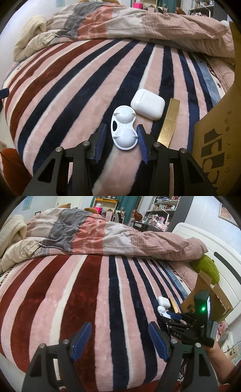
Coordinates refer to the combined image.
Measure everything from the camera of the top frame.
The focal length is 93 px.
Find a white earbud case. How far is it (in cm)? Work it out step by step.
Pixel: (148, 104)
Opposite edges: (133, 97), (163, 111)
Size in the image = sqrt((163 - 133)^2 + (111 - 97)^2) = 33 px
Real size ≈ 5.0 cm
Distance = focal length * real size / size in the image = 93 * 5.0 / 33 = 14.1 cm
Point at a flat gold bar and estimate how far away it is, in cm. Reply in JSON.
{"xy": [169, 122], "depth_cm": 11.4}
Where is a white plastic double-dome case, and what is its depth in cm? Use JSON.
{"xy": [123, 130], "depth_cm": 11.0}
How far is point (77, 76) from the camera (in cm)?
18.1
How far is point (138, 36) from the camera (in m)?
0.299
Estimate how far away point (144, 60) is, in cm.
22.4
